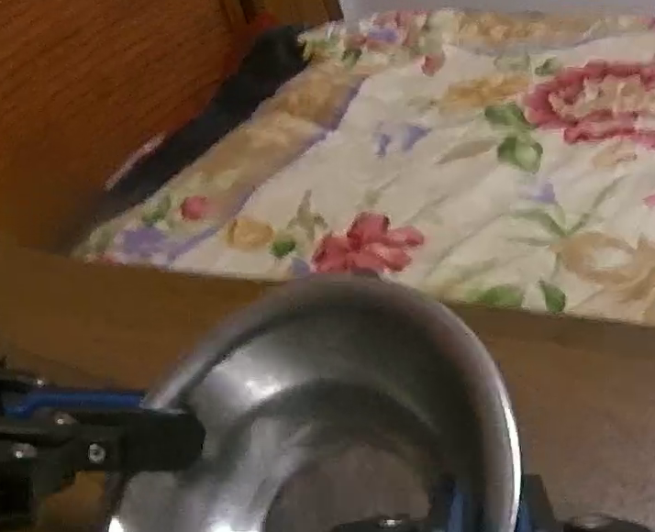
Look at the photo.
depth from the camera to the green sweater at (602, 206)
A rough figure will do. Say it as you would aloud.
Green sweater not visible

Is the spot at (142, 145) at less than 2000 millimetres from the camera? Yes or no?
Yes

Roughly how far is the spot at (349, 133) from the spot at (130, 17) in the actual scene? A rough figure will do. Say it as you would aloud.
Four hundred forty-eight millimetres

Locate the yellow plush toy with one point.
Yellow plush toy not visible

